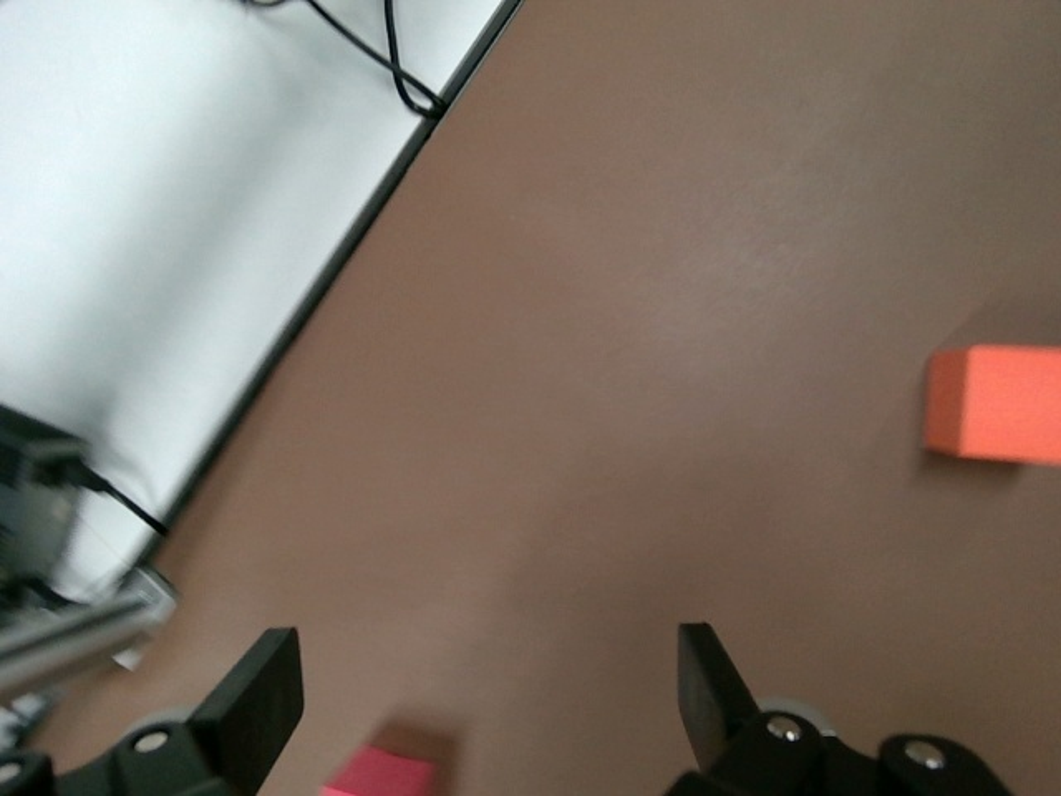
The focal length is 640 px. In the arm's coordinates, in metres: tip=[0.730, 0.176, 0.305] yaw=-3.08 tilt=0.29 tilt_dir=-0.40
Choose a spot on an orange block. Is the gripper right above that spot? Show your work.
Orange block: at (992, 407)
Spot straight below the gripper: (627, 487)
Gap right in the image ≈ 0.212 m
Gap up in the image ≈ 0.056 m
Image right, in the arm's axes = (cos(yaw), sin(yaw)) = (cos(-3.08), sin(-3.08)) = (-0.998, -0.062)
Image up, in the arm's axes = (-sin(yaw), cos(yaw)) = (0.062, -0.998)
Move = gap right × image right + gap up × image up = 0.212 × (-0.998, -0.062) + 0.056 × (0.062, -0.998) = (-0.208, -0.069) m
Goal = tip + move = (0.730, 0.176) + (-0.208, -0.069) = (0.522, 0.107) m
Length of the move = √((-0.208)² + (-0.069)²) = 0.219 m
Lined up (within 0.02 m)? 0.219 ≥ 0.02, so no
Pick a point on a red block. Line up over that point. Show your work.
Red block: at (373, 771)
Spot straight below the gripper: (627, 487)
Gap right in the image ≈ -0.187 m
Gap up in the image ≈ -0.213 m
Image right, in the arm's axes = (cos(yaw), sin(yaw)) = (cos(-3.08), sin(-3.08)) = (-0.998, -0.062)
Image up, in the arm's axes = (-sin(yaw), cos(yaw)) = (0.062, -0.998)
Move = gap right × image right + gap up × image up = -0.187 × (-0.998, -0.062) + (-0.213) × (0.062, -0.998) = (0.173, 0.224) m
Goal = tip + move = (0.730, 0.176) + (0.173, 0.224) = (0.903, 0.400) m
Length of the move = √(0.173² + 0.224²) = 0.283 m
Already lined up (within 0.02 m)? 0.283 ≥ 0.02, so no
